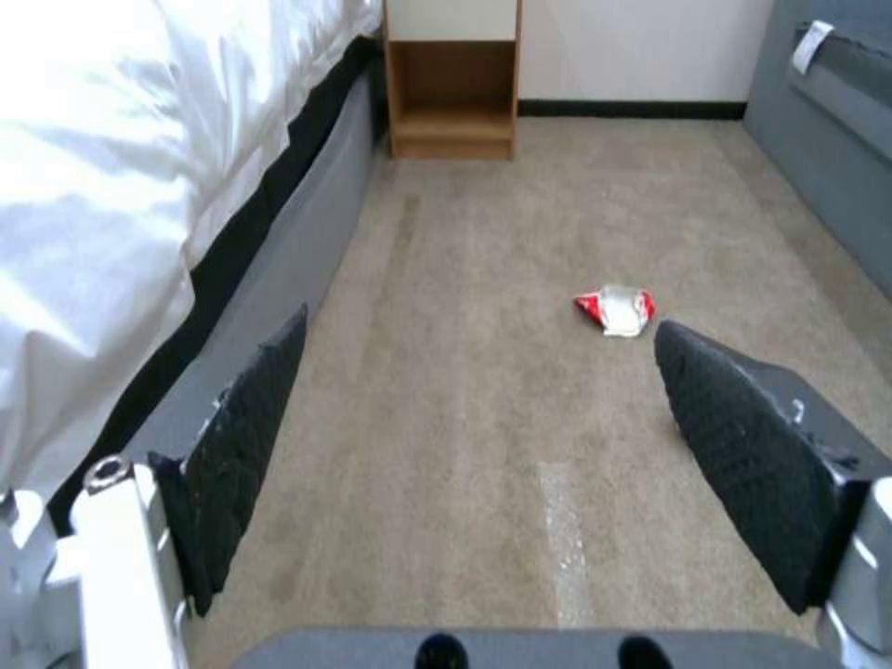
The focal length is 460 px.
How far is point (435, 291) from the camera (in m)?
1.05
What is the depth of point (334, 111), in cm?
118.4
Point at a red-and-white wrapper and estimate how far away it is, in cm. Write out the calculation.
Pixel: (616, 309)
Opposite edges: (583, 311), (654, 311)
Size in pixels = 654 - 583 = 71 px
Physical size ≈ 14.8 cm
Depth = focal length · physical size / size in pixels = 460 · 14.8 / 71 = 95.9 cm
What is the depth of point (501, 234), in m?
1.20
